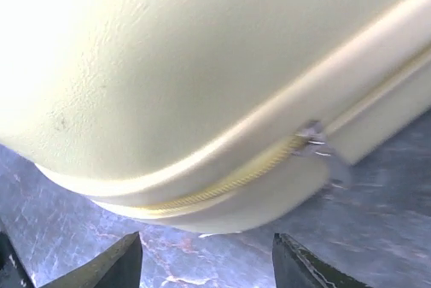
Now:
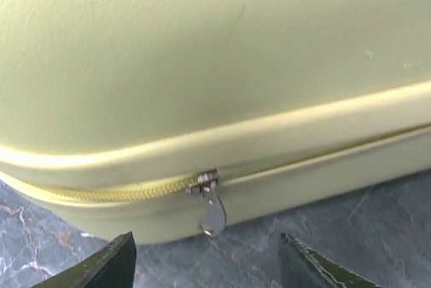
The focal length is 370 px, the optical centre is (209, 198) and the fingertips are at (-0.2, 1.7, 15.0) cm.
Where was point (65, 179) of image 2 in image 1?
[173, 189]
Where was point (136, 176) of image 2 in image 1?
[239, 159]
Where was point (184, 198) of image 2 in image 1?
[295, 161]
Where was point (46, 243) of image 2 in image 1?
[173, 256]
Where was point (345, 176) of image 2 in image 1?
out of view
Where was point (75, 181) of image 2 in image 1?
[184, 187]
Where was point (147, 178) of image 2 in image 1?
[251, 156]
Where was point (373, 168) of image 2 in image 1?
out of view
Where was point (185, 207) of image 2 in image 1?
[303, 168]
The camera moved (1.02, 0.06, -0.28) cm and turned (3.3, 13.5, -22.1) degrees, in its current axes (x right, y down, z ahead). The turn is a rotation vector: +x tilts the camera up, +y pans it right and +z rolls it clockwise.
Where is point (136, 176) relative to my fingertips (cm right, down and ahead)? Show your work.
In image 1: (239, 159)
Lens distortion: small
Corrected for the turn = (239, 159) rotated by (-3.3, -13.5, 22.1) degrees = (162, 177)
Parallax in x = 162 − 136 = 26 px
Pixels from centre = 162 − 209 = -47 px
Depth = (focal length × move right − pixels from centre × move ahead) ÷ parallax = (370 × 1.02 − (-47) × (-0.28)) ÷ 26 = (377.4 − 13.16) ÷ 26 = 364.24 ÷ 26 = 14.0 cm
Right of the camera = (x − centre x) × depth ÷ focal length = (136 − 209) × 14.0 ÷ 370 = -2.8 cm
Down from the camera = (y − centre y) × depth ÷ focal length = (176 − 198) × 14.0 ÷ 370 = -0.8 cm
From the fingertips = (right, down, depth) − fingertips = (-2.8, -0.8, 14.0) − (-0.2, 1.7, 15.0) = (-2.6, -2.5, -1.0) cm
Between the fingers? no
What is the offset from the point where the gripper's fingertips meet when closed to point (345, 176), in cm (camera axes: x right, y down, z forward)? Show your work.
In image 1: out of view, so can't triangulate
Depth ≈ 17.8 cm
Right of the camera = (x − centre x) × depth ÷ focal length = (345 − 209) × 17.8 ÷ 370 = 6.5 cm
Down from the camera = (y − centre y) × depth ÷ focal length = (176 − 198) × 17.8 ÷ 370 = -1.1 cm
From the fingertips = (right, down, depth) − fingertips = (6.5, -1.1, 17.8) − (-0.2, 1.7, 15.0) = (6.7, -2.8, 2.8) cm
Between the fingers? no
